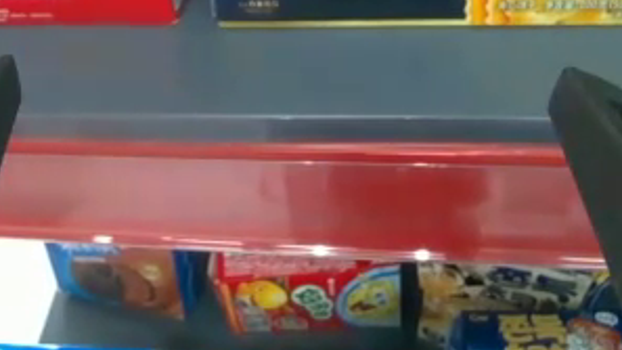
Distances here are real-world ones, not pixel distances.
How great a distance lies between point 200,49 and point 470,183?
0.340 ft

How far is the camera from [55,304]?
0.624 metres

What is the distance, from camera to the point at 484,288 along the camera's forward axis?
1.636ft

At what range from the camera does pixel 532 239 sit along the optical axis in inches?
8.78

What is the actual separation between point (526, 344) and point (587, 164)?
0.338 meters

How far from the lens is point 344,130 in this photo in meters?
0.216

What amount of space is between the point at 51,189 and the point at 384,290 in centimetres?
37.7

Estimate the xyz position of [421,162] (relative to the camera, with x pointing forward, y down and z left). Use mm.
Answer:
(211, -4, -33)

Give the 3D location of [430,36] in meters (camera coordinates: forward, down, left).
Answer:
(0.239, -0.048, -0.041)

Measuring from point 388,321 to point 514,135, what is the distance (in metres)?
0.403

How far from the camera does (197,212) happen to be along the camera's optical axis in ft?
0.752

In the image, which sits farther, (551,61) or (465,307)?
(465,307)

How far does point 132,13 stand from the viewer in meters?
0.246

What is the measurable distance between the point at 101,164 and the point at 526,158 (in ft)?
0.436

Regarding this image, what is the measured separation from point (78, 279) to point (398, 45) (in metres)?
0.471

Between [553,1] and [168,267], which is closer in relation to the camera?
[553,1]

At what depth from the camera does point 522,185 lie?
0.695 ft

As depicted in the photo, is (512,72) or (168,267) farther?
(168,267)

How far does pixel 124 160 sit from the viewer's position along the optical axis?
219 millimetres

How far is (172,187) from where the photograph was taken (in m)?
0.224

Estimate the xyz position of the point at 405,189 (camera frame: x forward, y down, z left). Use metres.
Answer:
(0.216, 0.004, -0.029)
